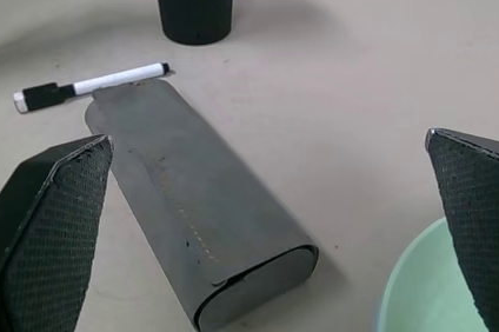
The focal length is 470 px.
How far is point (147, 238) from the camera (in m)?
0.22
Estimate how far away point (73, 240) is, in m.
0.08
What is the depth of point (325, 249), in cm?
22.2
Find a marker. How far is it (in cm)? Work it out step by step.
Location: (44, 95)
Edge pixels: (14, 103), (168, 65)
Apparent span = sqrt((168 - 14)^2 + (103 - 65)^2) = 159 px
Physical span ≈ 11.3 cm
Distance = focal length * physical span / apparent span = 470 * 11.3 / 159 = 33.4 cm
